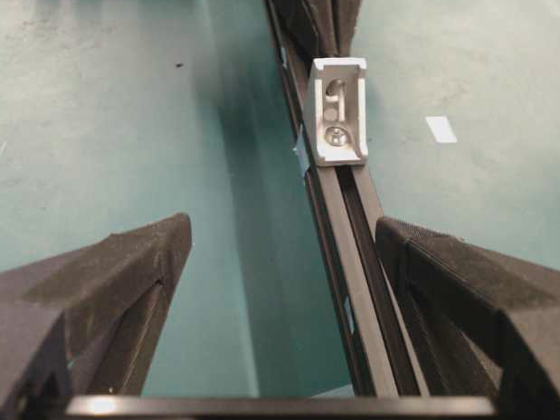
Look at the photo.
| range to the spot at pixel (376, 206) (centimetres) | 20 |
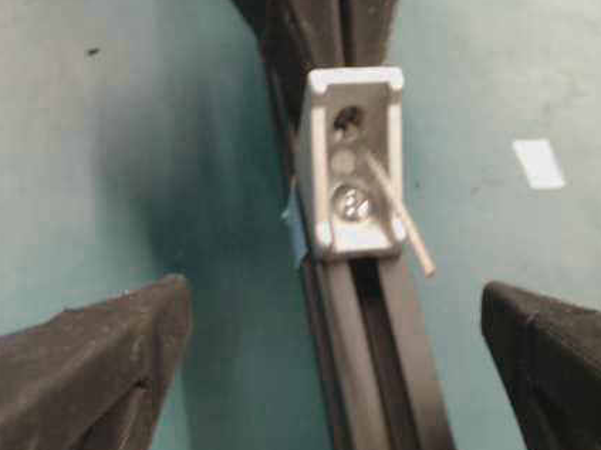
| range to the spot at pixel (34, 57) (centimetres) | 27 |
